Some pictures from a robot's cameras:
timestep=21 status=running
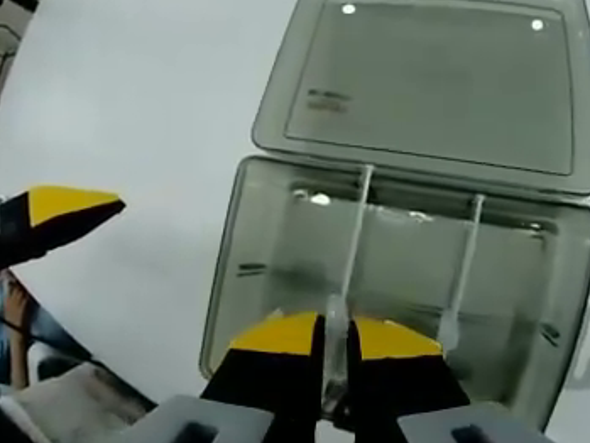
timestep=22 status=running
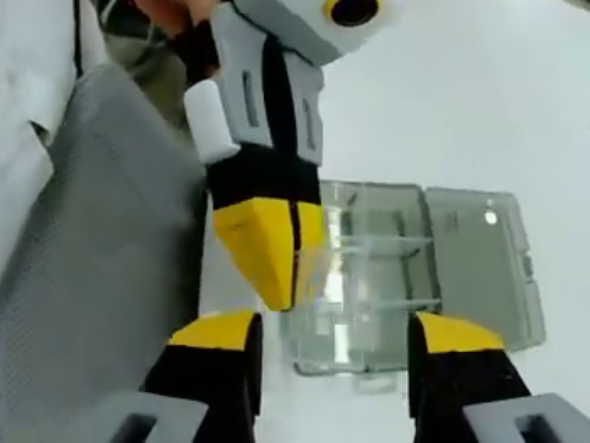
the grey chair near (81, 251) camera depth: 22.3 cm
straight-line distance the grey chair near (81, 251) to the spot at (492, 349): 24.8 cm
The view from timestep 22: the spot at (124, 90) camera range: 23.8 cm
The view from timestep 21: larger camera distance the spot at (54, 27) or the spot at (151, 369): the spot at (54, 27)
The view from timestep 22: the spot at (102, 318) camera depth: 23.4 cm
